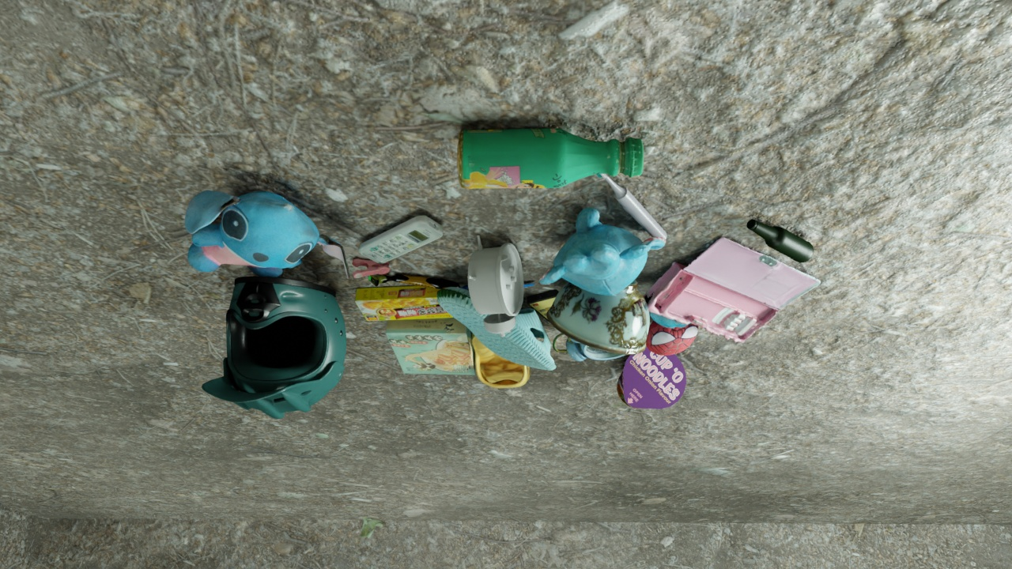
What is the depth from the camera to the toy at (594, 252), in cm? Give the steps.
Edge pixels: (593, 207), (547, 284)
Actual size parallel to the image plane ~ 12.0 cm
Size in the image = sqrt((593 - 547)**2 + (284 - 207)**2) = 90 px
Focal length ~ 730 px
Depth = focal length * actual size / size in the image = 730 * 12.0 / 90 = 97.3 cm
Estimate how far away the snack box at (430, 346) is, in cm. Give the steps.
Edge pixels: (390, 345), (471, 345)
Actual size parallel to the image plane ~ 14.8 cm
Size in the image = 471 - 390 = 81 px
Depth = focal length * actual size / size in the image = 730 * 14.8 / 81 = 133.4 cm
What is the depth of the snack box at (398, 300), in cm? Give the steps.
Edge pixels: (356, 305), (438, 301)
Actual size parallel to the image plane ~ 13.6 cm
Size in the image = sqrt((438 - 356)**2 + (305 - 301)**2) = 82 px
Depth = focal length * actual size / size in the image = 730 * 13.6 / 82 = 121.1 cm
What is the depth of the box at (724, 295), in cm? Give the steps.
Edge pixels: (648, 306), (819, 281)
Actual size parallel to the image plane ~ 27.2 cm
Size in the image = sqrt((819 - 648)**2 + (306 - 281)**2) = 173 px
Depth = focal length * actual size / size in the image = 730 * 27.2 / 173 = 114.8 cm
